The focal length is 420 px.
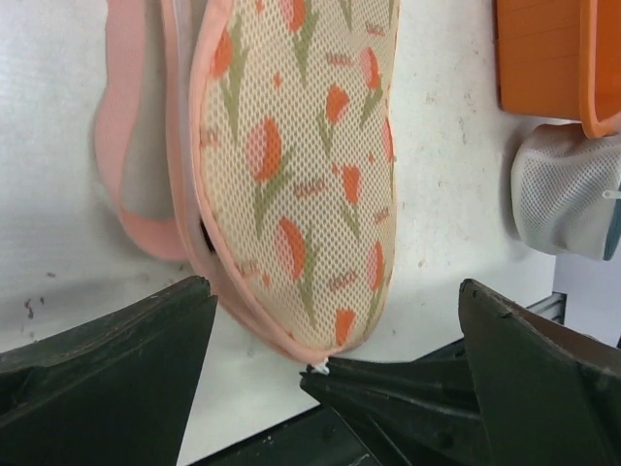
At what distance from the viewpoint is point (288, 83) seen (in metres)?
0.204

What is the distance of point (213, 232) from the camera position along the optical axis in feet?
0.581

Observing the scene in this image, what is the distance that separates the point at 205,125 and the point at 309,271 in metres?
0.087

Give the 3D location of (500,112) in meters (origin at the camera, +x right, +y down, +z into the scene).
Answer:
(0.225, -0.143, 0.480)

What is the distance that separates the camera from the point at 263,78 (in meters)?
0.193

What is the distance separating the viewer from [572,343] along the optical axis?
0.082 meters

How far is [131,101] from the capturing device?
0.209 meters

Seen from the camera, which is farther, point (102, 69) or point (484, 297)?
point (102, 69)

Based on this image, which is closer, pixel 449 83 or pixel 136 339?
pixel 136 339

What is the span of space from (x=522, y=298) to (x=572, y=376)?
0.606 meters

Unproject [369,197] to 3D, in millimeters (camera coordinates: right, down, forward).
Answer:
(36, -21, 251)

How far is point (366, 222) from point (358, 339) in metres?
0.069

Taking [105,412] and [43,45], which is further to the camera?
[43,45]

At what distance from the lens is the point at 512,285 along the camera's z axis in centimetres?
56.8

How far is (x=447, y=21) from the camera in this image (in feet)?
1.264

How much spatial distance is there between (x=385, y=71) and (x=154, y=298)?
21.3 centimetres

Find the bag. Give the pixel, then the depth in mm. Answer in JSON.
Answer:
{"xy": [298, 165], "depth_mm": 210}

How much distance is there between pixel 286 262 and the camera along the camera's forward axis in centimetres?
20.7
